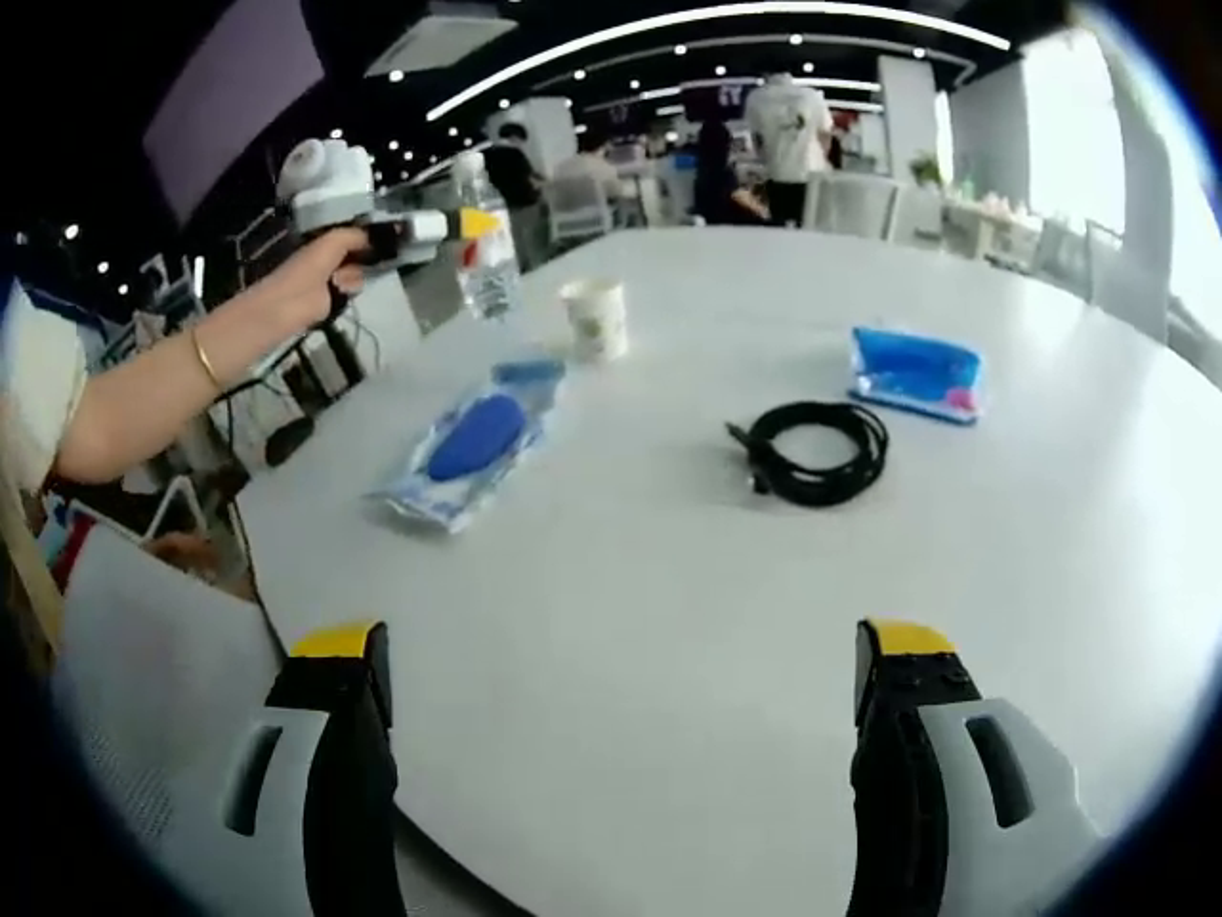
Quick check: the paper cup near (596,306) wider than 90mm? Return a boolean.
false
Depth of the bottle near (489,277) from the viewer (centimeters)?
about 35.1cm
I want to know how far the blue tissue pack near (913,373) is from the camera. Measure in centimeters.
about 28.8cm
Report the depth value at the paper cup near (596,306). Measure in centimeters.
about 38.2cm
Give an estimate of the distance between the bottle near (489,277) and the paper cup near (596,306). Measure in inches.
about 4.3in
